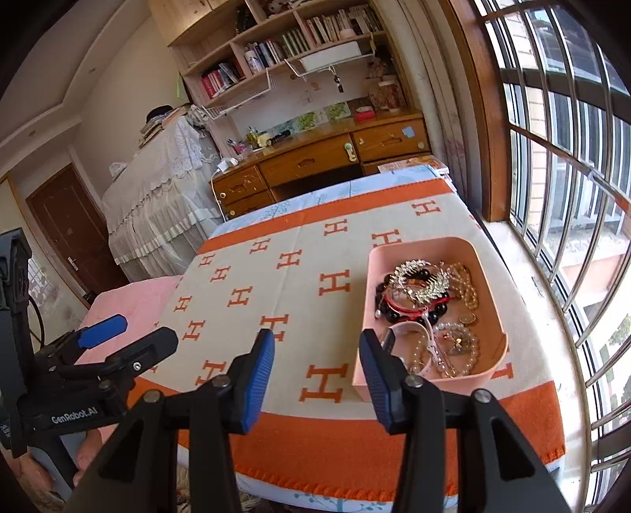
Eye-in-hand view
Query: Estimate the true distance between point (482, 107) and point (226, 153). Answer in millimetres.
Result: Straight line: 1439 millimetres.
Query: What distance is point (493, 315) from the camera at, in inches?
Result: The depth is 6.8 inches.
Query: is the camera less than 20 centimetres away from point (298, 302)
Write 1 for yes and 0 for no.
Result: 0
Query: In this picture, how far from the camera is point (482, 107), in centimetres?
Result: About 50.6 centimetres from the camera.
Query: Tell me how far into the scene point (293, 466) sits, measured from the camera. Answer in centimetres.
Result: About 17.4 centimetres.
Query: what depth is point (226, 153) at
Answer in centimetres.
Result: 136.5 centimetres, roughly.
